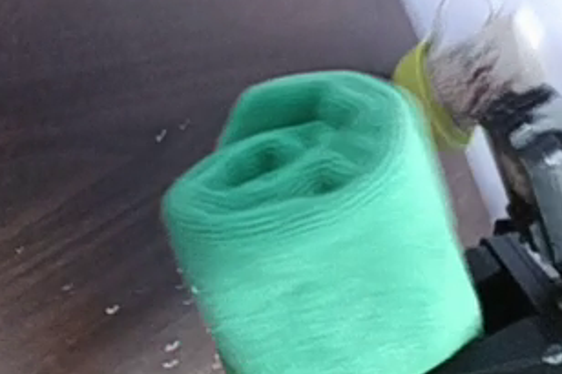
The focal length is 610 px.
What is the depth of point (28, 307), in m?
0.267
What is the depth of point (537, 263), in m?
0.225
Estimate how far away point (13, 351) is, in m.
0.255
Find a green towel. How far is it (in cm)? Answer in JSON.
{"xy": [311, 232], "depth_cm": 16.3}
